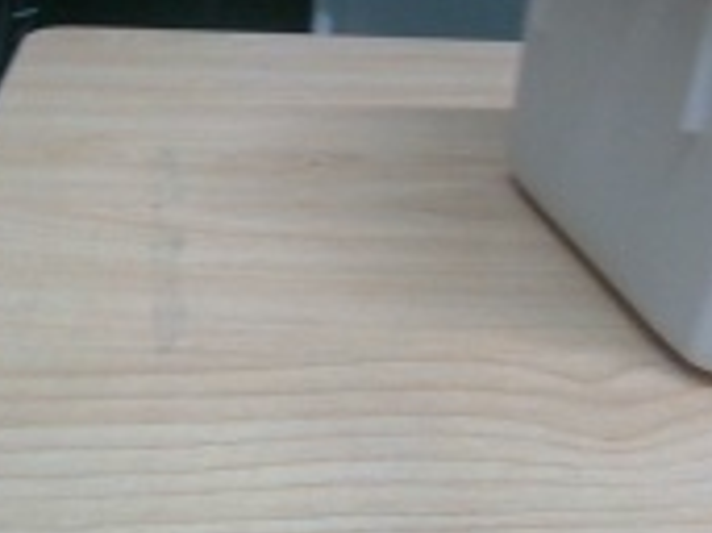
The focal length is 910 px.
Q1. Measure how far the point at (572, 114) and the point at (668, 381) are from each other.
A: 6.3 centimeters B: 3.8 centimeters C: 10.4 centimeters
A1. C

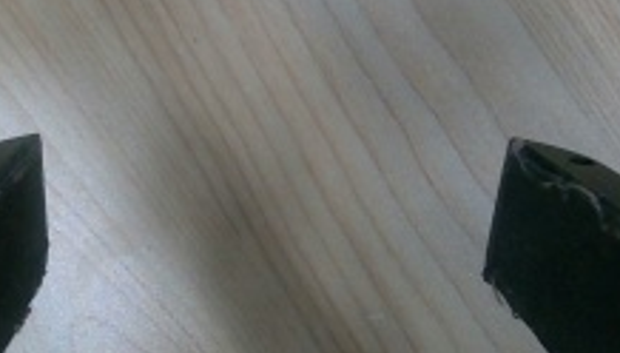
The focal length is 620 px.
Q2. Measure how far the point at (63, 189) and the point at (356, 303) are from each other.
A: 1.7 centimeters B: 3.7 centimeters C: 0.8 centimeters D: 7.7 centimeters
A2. D

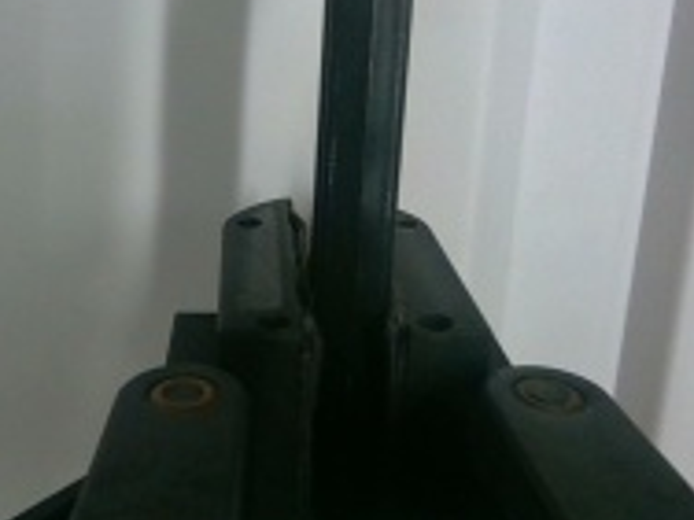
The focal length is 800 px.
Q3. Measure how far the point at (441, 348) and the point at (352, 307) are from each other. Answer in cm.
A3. 1.1 centimeters.

